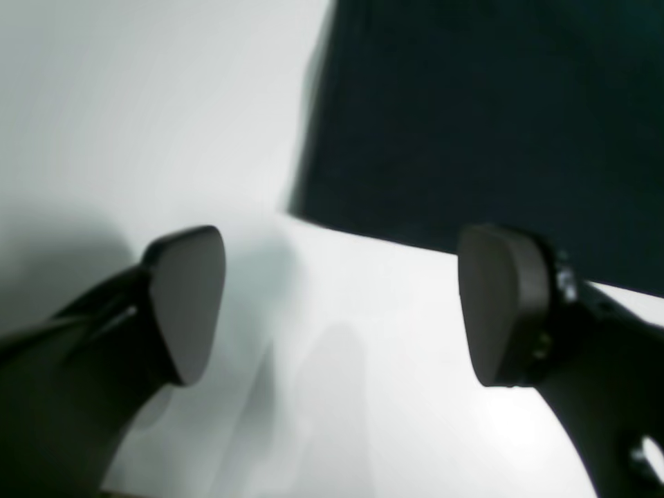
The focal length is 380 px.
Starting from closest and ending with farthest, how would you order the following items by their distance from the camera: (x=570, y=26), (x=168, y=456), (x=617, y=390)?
1. (x=617, y=390)
2. (x=168, y=456)
3. (x=570, y=26)

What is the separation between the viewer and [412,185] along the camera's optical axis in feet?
0.69

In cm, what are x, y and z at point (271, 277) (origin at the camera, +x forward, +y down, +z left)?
(19.2, 1.5, 3.0)

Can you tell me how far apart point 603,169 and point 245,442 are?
0.830 feet

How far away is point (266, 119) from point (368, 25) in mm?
88

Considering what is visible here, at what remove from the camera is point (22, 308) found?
6.85 inches

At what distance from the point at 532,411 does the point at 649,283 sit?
0.345ft

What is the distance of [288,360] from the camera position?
185 mm

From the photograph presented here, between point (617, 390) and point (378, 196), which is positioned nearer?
point (617, 390)

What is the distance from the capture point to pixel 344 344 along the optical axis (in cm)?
18.9

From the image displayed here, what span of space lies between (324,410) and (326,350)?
28mm

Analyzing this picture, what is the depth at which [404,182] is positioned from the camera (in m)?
0.21

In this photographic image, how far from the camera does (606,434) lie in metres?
0.06

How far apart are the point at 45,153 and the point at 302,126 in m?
0.13

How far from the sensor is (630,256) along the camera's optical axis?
0.696ft

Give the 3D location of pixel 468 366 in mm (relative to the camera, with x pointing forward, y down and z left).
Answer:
(192, 61, -71)

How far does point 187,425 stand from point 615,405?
17.0cm

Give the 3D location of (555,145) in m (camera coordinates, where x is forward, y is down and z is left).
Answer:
(0.223, -0.063, -0.136)

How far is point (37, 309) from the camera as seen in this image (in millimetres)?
174

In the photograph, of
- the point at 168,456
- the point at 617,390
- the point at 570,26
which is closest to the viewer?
the point at 617,390

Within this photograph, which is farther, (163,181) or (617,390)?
(163,181)

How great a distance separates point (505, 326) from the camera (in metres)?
0.07
